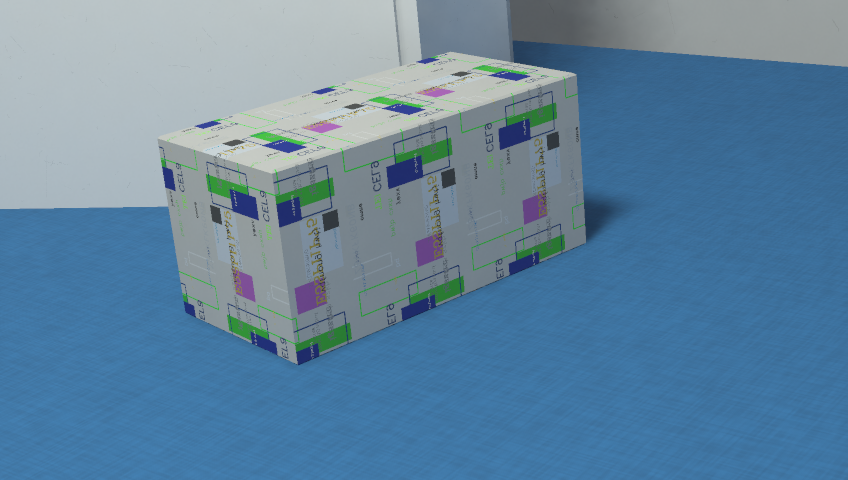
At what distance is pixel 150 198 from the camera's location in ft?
2.09

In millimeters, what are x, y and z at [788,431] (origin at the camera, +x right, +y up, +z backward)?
(100, -53, -401)

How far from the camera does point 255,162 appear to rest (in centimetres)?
45.7

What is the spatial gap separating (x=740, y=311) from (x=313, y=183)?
0.15m

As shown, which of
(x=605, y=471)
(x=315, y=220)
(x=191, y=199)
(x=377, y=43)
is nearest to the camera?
(x=605, y=471)

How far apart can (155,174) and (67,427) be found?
0.21 m

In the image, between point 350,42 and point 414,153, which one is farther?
point 350,42

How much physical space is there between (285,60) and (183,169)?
12.5 cm

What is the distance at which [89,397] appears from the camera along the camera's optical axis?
0.46 metres

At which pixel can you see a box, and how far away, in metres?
[373,199], 0.476 metres

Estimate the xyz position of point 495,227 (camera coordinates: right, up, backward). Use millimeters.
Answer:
(25, 4, -515)

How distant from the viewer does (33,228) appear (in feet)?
2.06

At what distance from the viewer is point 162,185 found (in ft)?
2.08

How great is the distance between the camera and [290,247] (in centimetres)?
45.8

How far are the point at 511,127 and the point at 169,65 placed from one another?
175 millimetres

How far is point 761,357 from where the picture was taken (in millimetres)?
446

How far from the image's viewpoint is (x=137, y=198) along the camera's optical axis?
0.64 m

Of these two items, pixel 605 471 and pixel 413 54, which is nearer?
pixel 605 471
